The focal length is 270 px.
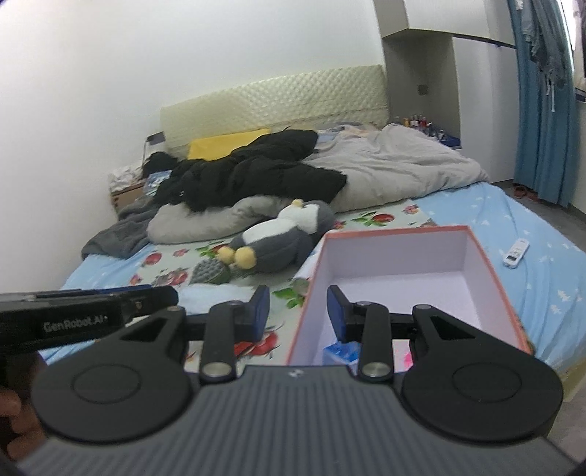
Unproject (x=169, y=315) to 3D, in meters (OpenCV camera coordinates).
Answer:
(-0.043, 0.030, 0.081)

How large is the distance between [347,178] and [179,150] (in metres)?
1.704

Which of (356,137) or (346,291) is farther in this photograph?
(356,137)

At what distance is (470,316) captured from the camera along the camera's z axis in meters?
0.416

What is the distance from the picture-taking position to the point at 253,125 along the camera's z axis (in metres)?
2.008

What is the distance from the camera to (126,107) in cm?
185.3

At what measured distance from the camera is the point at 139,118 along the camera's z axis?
1.962 m

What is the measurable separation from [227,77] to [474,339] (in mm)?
2295

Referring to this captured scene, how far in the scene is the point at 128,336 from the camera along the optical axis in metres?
0.066

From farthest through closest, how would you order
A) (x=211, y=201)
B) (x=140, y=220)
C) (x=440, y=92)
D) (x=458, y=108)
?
(x=440, y=92)
(x=458, y=108)
(x=140, y=220)
(x=211, y=201)

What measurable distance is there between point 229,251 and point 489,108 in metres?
2.162

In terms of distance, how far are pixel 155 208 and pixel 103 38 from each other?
1.907 m

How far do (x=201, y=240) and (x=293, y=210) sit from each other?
0.364 m

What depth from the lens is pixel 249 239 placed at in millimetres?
653

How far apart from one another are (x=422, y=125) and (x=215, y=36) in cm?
183.1

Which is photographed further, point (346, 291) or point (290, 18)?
point (290, 18)

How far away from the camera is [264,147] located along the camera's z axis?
1.062 meters

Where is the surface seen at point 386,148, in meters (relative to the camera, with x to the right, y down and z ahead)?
(0.431, -0.376, 1.238)

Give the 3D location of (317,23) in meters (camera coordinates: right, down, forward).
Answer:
(0.156, -1.621, 1.733)

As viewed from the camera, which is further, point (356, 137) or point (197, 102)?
point (197, 102)

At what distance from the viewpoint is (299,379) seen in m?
0.054

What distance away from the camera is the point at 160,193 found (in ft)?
3.820

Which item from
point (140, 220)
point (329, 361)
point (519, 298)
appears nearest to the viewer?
point (329, 361)
